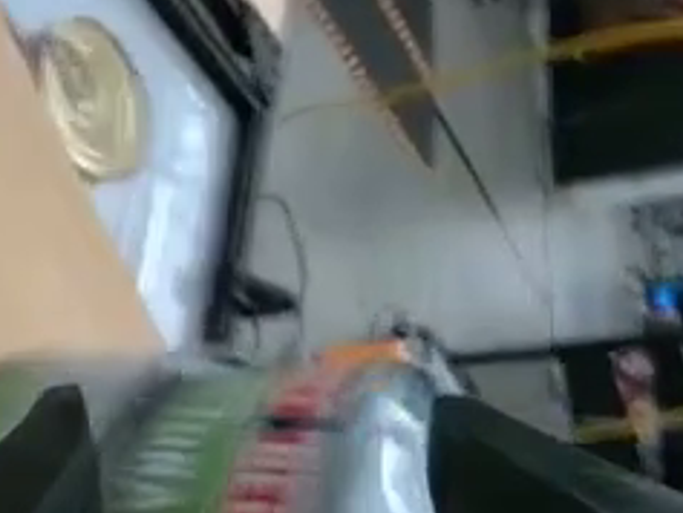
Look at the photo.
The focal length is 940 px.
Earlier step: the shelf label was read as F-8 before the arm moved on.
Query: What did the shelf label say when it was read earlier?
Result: It said F-8.
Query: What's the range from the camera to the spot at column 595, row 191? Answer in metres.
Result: ~5.44 m.
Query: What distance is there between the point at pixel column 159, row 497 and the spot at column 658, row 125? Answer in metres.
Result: ~5.45 m.
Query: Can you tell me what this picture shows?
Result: A blurry, tilted view past dark gripper fingers of a shiny packet with green, red and silver areas, a round gold item on a white surface, and a pale floor with cables.
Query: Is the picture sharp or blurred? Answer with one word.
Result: Blurred
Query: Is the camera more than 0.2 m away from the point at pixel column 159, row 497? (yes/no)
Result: No.
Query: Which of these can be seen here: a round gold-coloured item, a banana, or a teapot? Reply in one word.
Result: Gold
